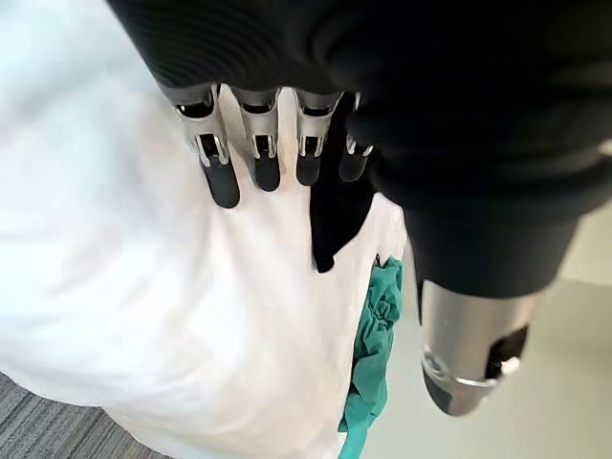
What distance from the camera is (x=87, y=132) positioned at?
0.350ft

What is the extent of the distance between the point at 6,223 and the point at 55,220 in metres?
0.012

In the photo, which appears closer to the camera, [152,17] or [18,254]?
[152,17]

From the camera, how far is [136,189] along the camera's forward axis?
121 mm

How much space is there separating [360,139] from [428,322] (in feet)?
0.166

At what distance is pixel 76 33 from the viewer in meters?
0.096

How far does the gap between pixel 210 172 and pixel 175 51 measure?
0.222 feet

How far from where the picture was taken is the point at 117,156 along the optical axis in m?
0.113

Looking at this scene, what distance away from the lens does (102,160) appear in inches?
4.32

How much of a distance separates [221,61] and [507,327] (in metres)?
0.089

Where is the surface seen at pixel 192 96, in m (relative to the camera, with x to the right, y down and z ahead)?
(-0.039, -0.049, 0.097)

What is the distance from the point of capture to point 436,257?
0.066 meters

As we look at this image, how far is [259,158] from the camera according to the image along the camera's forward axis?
0.150m

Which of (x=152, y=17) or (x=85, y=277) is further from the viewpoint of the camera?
(x=85, y=277)

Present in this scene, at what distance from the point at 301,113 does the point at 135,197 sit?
80mm

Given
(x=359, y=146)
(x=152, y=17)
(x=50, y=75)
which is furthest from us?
(x=359, y=146)

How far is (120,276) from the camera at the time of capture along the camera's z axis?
12.2 cm

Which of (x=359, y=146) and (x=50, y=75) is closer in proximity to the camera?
(x=50, y=75)

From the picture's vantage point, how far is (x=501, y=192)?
5.1 cm

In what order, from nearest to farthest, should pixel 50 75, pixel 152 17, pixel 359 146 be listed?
1. pixel 152 17
2. pixel 50 75
3. pixel 359 146

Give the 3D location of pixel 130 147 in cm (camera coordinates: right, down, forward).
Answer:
(-7.0, -3.8, 11.6)

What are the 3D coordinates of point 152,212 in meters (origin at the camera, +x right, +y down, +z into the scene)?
(-0.068, -0.014, 0.127)

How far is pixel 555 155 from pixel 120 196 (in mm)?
133
